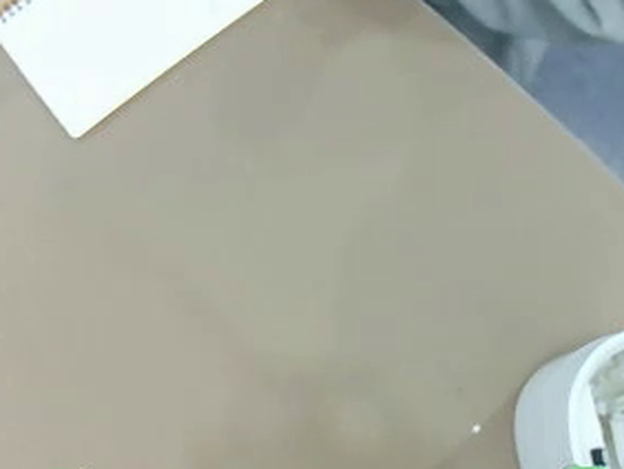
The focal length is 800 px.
Tell me how far into the scene the surface at column 178, row 56 sits, measured from the camera. In camera coordinates, the surface at column 178, row 56 has a depth of 0.622 m.
I want to know how far the surface at column 529, row 428 is from the surface at column 279, row 78. The distance from the surface at column 529, row 428 to the surface at column 279, row 78 is 0.320 m.
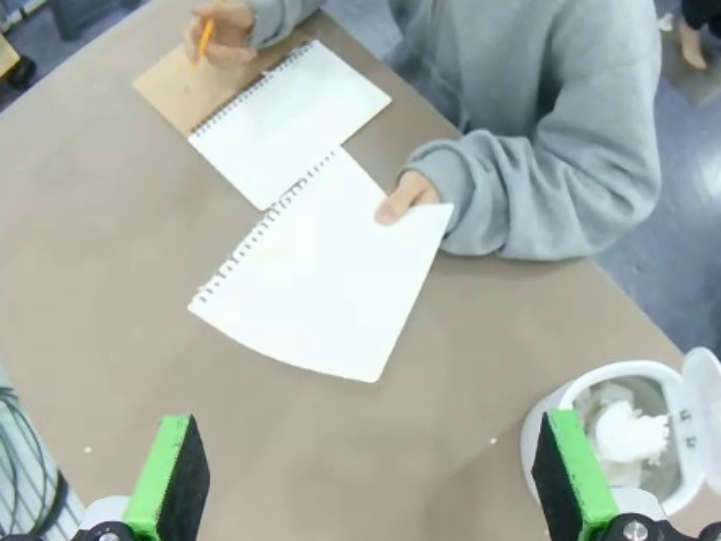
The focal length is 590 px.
Tell me how far into the scene the open spiral notebook at column 292, row 119 sits, measured from the camera. In camera coordinates, the open spiral notebook at column 292, row 119 has a depth of 0.693 m.
I want to know how far the open spiral notebook at column 292, row 119 is from the surface at column 116, row 461. The distance from the open spiral notebook at column 292, row 119 to the surface at column 116, row 461 is 0.434 m.
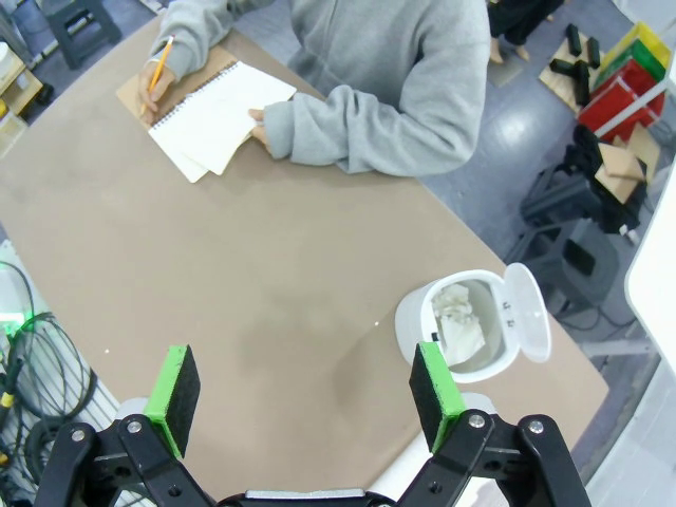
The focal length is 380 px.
Tell me how far into the scene the surface at column 67, row 278 sits, measured from the camera. In camera coordinates, the surface at column 67, row 278 has a depth of 0.526 m.
I want to know how far the lidded bin at column 410, row 316 is from the surface at column 254, row 265. The distance from the lidded bin at column 410, row 316 to the surface at column 254, row 265 is 0.240 m.
